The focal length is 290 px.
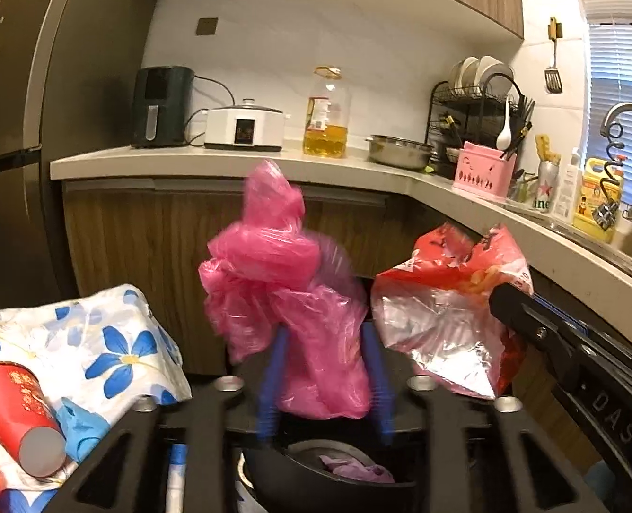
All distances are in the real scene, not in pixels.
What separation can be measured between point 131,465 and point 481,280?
161 mm

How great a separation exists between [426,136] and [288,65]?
27.45 inches

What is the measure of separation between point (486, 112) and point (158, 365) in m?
1.288

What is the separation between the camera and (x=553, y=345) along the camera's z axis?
76 millimetres

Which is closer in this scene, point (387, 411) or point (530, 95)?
point (387, 411)

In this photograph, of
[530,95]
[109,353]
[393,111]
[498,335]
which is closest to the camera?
[498,335]

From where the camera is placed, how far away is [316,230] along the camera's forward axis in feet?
2.347

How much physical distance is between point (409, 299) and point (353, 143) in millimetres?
1133

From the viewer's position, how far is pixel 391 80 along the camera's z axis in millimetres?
1076

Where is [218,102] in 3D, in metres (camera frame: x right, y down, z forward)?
(-0.396, -0.618, 0.997)

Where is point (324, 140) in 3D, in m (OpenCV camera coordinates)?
(0.028, -0.397, 0.932)

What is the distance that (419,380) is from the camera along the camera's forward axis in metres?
0.081

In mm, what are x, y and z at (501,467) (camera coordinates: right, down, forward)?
(48, 55, 48)

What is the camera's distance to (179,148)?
80.4 centimetres

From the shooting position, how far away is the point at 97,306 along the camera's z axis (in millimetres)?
300

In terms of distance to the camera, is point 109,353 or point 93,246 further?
point 93,246

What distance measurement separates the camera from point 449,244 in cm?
16.1

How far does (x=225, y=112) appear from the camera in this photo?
0.766 metres

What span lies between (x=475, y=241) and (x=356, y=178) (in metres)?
0.320

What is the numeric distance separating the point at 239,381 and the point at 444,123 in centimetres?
129.9

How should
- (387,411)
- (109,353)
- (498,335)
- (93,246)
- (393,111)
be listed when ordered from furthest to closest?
1. (393,111)
2. (93,246)
3. (109,353)
4. (498,335)
5. (387,411)

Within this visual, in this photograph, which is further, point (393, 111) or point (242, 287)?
point (393, 111)

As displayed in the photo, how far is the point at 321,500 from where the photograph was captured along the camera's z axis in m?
0.112
